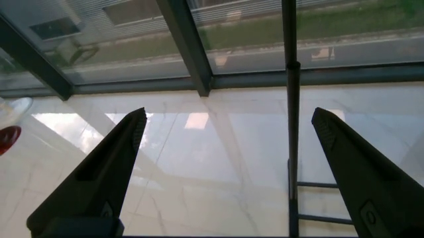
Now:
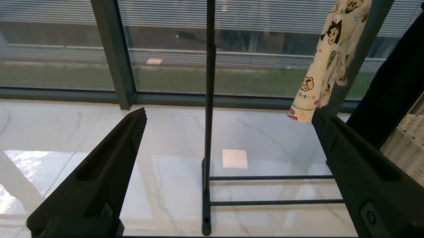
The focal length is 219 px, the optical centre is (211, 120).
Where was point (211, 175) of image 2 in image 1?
[298, 180]
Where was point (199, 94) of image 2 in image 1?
[280, 71]
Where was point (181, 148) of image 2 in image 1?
[264, 142]
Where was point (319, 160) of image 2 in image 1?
out of view
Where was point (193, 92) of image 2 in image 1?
[274, 70]
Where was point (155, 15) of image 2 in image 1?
out of view
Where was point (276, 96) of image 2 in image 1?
[397, 61]
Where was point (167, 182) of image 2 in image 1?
[250, 183]
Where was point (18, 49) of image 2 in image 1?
[109, 49]
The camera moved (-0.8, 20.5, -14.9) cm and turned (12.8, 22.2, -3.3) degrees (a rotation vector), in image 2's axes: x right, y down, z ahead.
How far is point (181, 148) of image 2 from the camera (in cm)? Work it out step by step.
In image 1: (264, 142)
Lens distortion: small
Corrected for the turn = (264, 142) rotated by (-12.8, -22.2, 3.3) degrees = (175, 194)
Parallax in y = 194 - 148 = 46 px
Pixels from centre = 194 - 120 = 74 px
Depth = (focal length * move down - pixels from centre * move ahead) / parallax = (219 * 20.5 - 74 * (-14.9)) / 46 = (4489.5 - (-1102.6)) / 46 = 5592.1 / 46 = 121.6 cm
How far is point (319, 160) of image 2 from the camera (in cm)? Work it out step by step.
In image 1: out of view, so can't triangulate
Estimated depth ≈ 119.8 cm
